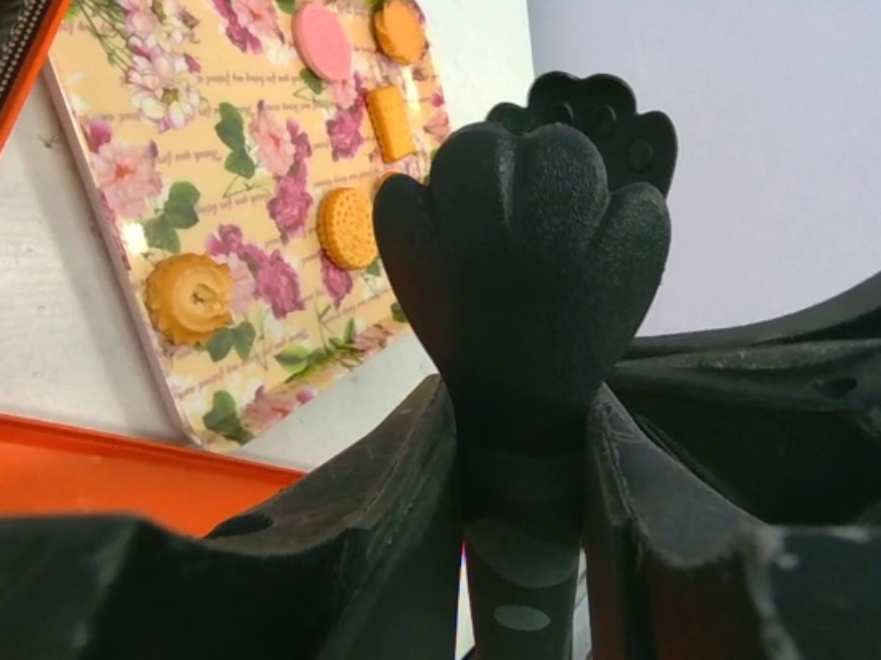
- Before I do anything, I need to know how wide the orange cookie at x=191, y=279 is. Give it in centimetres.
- Probably around 3.7 cm.
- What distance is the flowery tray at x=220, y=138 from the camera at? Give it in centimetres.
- Depth: 33.2 cm.
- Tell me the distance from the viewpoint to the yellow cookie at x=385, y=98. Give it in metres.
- Around 0.450 m.
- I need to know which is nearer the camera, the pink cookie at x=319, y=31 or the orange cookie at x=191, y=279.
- the orange cookie
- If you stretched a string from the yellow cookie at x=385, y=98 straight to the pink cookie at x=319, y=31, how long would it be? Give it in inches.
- It's about 2.4 in.
